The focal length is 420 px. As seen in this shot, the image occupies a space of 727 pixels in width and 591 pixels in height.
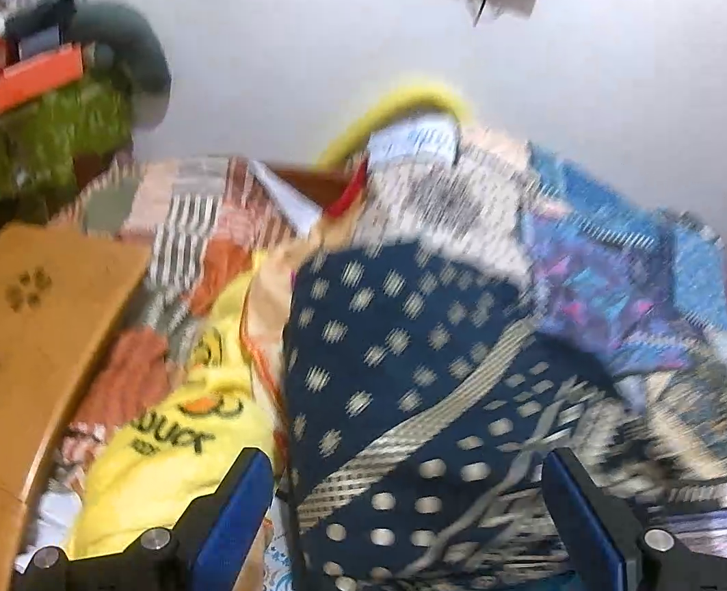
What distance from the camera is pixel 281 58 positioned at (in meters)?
1.15

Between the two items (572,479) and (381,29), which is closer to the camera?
(572,479)

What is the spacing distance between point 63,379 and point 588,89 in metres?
1.49

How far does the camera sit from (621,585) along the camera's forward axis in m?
0.06

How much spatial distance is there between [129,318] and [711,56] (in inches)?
69.91

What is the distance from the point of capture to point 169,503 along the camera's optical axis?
8.87 inches

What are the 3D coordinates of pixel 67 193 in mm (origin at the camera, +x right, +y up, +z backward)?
(-687, 254, -776)

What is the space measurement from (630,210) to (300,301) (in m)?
0.62

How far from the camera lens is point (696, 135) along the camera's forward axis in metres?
1.11

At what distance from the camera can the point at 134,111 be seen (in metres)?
1.25

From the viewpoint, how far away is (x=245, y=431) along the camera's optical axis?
0.938ft

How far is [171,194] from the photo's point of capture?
2.425 feet

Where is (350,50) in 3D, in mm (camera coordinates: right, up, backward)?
(-57, 750, -1129)

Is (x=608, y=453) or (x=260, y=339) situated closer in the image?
(x=608, y=453)

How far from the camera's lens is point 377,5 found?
1025mm

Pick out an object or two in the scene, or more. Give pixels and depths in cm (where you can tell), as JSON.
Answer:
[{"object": "navy garment", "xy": [420, 395]}, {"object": "yellow garment", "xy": [180, 429], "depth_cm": 26.9}]

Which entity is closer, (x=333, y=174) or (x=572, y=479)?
(x=572, y=479)

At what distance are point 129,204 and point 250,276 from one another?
0.40 metres
